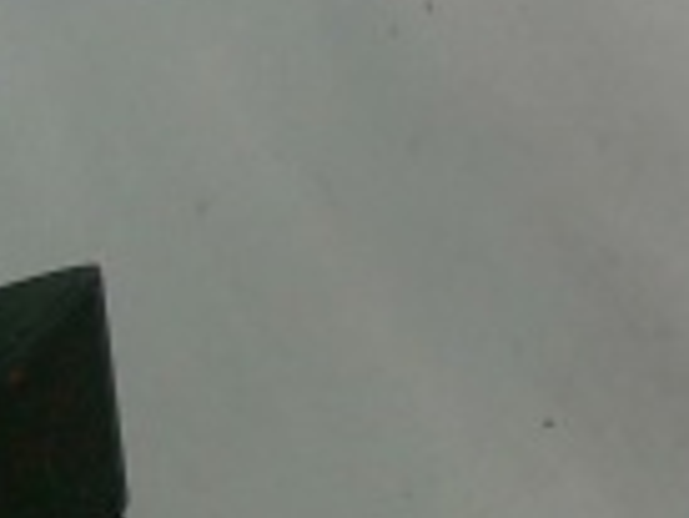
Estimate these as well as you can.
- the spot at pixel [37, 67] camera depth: 18.6 centimeters
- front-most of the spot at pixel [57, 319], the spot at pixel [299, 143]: the spot at pixel [57, 319]
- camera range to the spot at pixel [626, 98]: 16.3 centimeters
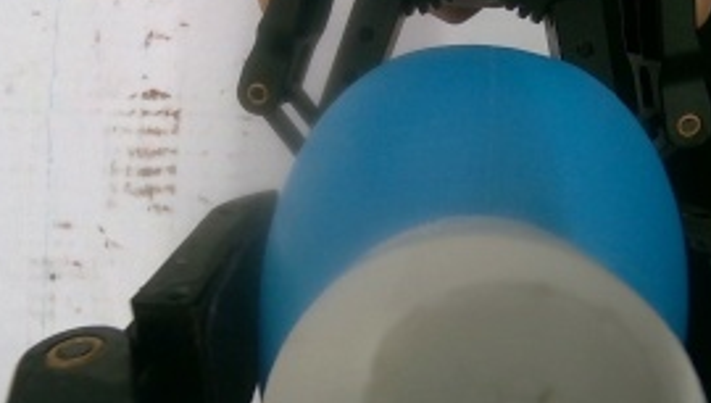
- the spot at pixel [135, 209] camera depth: 34.5 centimeters
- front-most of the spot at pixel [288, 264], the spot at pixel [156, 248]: the spot at pixel [288, 264]
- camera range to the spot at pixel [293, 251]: 6.9 centimeters
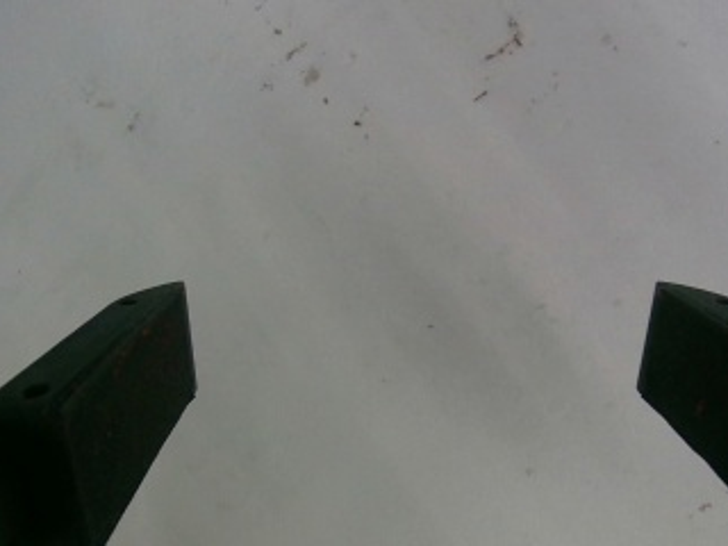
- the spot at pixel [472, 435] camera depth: 17.2 centimeters
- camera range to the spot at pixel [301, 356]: 17.8 centimeters
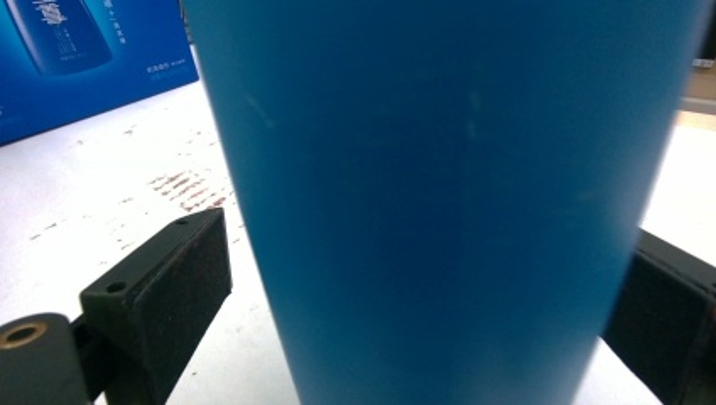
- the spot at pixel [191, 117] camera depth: 36.9 centimeters
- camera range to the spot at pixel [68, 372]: 4.9 centimeters
